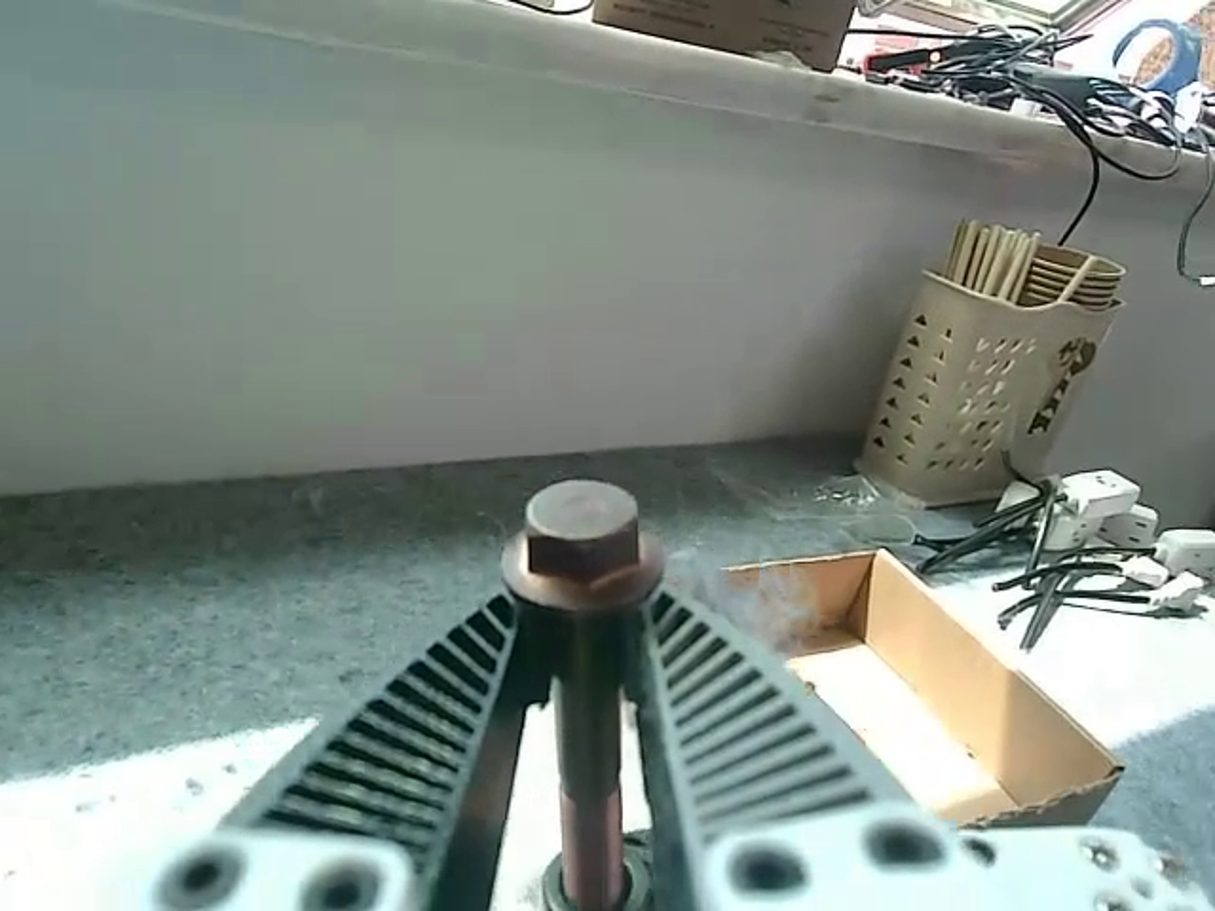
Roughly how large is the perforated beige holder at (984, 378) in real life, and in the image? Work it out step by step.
Actual span ≈ 14.5 cm
Edge pixels: (941, 503), (1016, 307)
Apparent span = √((1016 − 941)² + (503 − 307)²) = 210 px
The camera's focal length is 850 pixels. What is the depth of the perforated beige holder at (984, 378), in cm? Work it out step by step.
Depth = focal length × actual span / apparent span = 850 × 14.5 / 210 = 58.7 cm
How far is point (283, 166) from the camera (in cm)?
42.0
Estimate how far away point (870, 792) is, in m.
0.078
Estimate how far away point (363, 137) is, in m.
0.430
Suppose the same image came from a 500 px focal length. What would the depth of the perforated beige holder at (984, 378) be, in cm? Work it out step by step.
Depth = focal length × actual span / apparent span = 500 × 14.5 / 210 = 34.5 cm
